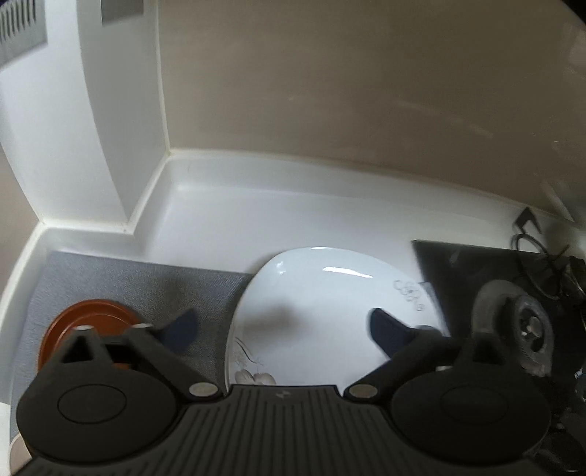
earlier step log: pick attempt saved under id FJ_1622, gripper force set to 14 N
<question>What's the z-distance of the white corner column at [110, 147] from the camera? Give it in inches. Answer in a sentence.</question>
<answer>From where the picture was taken, the white corner column at [110, 147] is about 8.1 inches away.</answer>
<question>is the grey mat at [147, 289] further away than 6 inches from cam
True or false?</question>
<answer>true</answer>
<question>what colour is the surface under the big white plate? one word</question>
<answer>Grey</answer>
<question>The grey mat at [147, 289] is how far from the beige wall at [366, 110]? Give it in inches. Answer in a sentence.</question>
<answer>The real-world distance between the beige wall at [366, 110] and the grey mat at [147, 289] is approximately 12.9 inches.</answer>
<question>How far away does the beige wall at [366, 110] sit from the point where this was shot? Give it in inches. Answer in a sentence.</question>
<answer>The range from the camera to the beige wall at [366, 110] is 11.8 inches.</answer>
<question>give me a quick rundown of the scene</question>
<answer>A large white plate with a floral pattern sits on a grey surface, with a reddish-brown round dish to its left. A black panel with a round burner-like fixture is on the right, and a white ledge and beige wall are behind. The black gripper fingers cover part of the foreground.</answer>
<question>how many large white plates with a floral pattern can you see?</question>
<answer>Just one</answer>
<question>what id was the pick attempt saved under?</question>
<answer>FJ_1622</answer>
